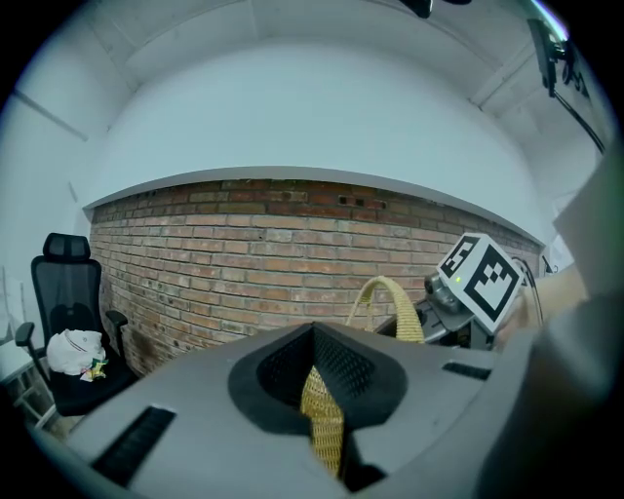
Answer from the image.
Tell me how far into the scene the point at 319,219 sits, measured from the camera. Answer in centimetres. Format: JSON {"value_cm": 60.5}
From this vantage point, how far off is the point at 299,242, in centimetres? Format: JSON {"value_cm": 59.6}
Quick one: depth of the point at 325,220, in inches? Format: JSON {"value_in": 23.8}
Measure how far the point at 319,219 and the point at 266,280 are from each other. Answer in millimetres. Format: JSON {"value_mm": 330}
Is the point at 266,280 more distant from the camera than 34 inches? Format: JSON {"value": false}
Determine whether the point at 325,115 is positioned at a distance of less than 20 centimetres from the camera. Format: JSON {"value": false}
